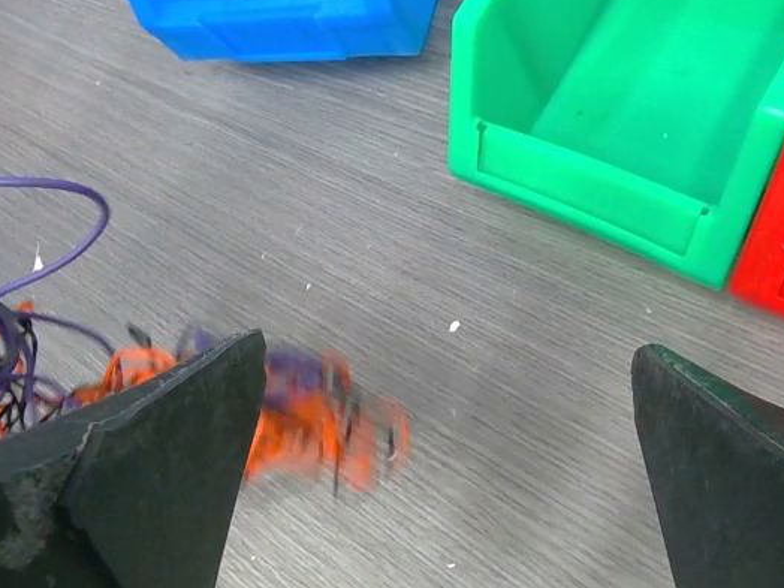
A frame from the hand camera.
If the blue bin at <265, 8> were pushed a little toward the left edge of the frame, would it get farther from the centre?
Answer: yes
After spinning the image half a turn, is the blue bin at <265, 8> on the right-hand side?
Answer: yes
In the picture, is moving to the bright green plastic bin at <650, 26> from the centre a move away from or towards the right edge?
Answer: towards
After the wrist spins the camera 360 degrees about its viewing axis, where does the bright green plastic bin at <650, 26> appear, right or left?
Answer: right
